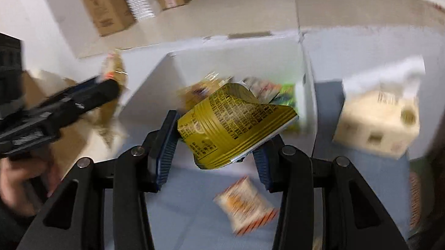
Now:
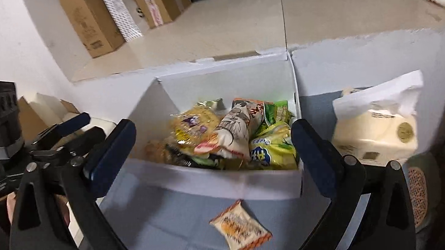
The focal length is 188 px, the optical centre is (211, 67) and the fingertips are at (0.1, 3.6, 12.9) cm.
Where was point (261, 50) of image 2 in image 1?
[275, 32]
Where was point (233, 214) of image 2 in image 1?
[239, 188]
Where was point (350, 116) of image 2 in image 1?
[359, 95]
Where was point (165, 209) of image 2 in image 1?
[171, 182]
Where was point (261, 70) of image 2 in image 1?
[273, 50]
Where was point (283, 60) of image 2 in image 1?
[295, 41]
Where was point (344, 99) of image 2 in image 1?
[353, 77]
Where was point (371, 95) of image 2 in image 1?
[379, 72]
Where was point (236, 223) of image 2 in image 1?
[242, 197]
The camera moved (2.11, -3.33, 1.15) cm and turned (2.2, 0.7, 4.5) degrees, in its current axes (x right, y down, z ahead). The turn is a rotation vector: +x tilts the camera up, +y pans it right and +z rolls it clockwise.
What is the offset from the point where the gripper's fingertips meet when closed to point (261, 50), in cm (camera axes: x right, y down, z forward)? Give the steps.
Same point in image 1: (275, 32)
Lens distortion: too large to triangulate
Depth by eye ≈ 32.0 cm
Right of the camera ≈ 8.9 cm
Down from the camera ≈ -2.9 cm
From the fingertips = (right, down, depth) − fingertips = (8.9, -2.9, 32.0) − (0.1, 3.6, 12.9) = (8.8, -6.5, 19.1) cm
Between the fingers? no
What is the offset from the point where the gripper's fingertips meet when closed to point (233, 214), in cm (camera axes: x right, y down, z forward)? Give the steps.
Same point in image 1: (239, 188)
Lens distortion: too large to triangulate
Depth by eye ≈ 20.4 cm
Right of the camera ≈ 3.1 cm
Down from the camera ≈ 20.9 cm
From the fingertips = (right, down, depth) − fingertips = (3.1, 20.9, 20.4) − (0.1, 3.6, 12.9) = (3.0, 17.3, 7.5) cm
Between the fingers? no
